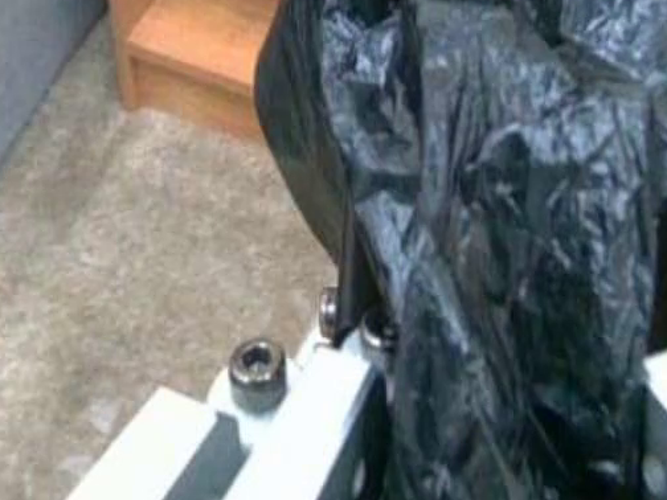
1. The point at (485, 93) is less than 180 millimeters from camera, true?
Yes
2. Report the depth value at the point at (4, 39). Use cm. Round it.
57 centimeters
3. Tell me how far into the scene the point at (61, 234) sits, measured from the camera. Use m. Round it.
0.59 meters
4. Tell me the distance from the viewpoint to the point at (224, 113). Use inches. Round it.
26 inches
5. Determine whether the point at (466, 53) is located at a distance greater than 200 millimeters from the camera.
No
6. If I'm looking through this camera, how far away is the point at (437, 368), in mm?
93 millimeters
